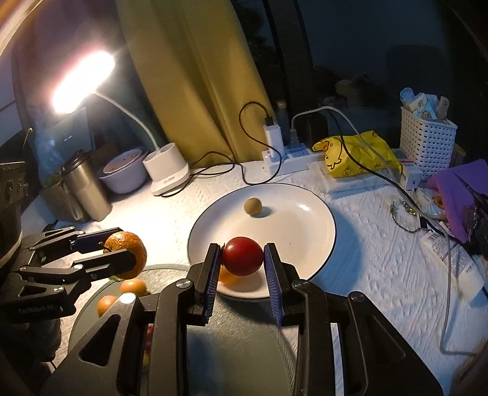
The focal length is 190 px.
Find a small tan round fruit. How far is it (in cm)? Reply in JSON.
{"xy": [252, 206], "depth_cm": 26.0}
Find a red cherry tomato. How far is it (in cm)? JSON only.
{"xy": [242, 256], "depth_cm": 11.3}
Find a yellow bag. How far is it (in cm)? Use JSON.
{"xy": [356, 155], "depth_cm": 23.3}
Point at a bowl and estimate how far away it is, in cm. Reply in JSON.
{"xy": [124, 173], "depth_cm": 37.8}
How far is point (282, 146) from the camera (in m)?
0.34
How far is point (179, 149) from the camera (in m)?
0.43
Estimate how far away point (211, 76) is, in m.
0.30
